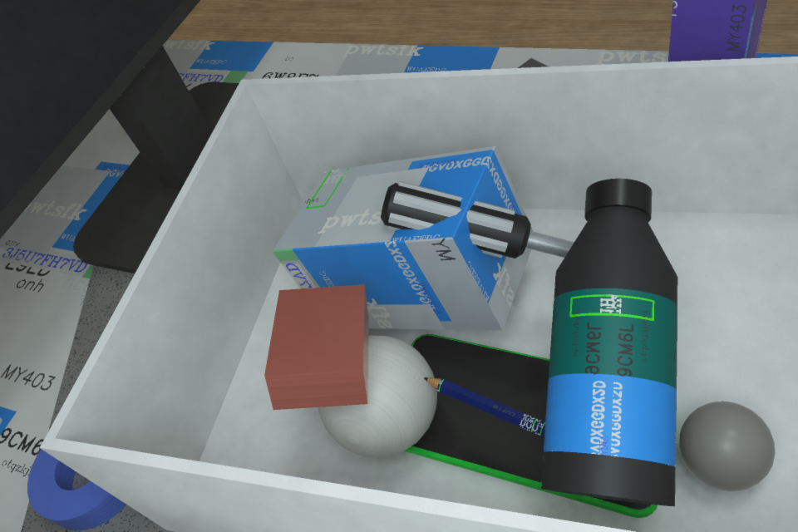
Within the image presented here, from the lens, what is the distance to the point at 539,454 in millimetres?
376

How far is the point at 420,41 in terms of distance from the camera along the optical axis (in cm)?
176.0

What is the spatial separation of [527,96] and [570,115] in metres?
0.029

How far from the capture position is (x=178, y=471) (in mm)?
296

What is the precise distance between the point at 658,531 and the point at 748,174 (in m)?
0.219

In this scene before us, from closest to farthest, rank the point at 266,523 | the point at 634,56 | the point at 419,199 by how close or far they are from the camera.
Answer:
the point at 266,523, the point at 419,199, the point at 634,56

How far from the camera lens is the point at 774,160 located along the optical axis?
41.0 centimetres

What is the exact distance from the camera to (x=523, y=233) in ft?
1.185

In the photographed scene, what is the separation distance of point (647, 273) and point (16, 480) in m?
0.416

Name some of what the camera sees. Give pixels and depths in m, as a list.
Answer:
- screwdriver [481,218]: 0.361 m
- bottle [613,356]: 0.282 m

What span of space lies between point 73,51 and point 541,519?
0.399 meters

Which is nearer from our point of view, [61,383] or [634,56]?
[61,383]

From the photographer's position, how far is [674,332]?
0.295m

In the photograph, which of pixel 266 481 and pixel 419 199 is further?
pixel 419 199

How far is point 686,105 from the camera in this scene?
394 mm

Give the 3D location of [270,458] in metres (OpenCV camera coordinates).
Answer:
(-0.077, 0.116, 0.421)

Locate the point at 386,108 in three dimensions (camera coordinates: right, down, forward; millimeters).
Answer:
(-8, -101, 448)

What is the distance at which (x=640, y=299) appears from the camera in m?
0.289
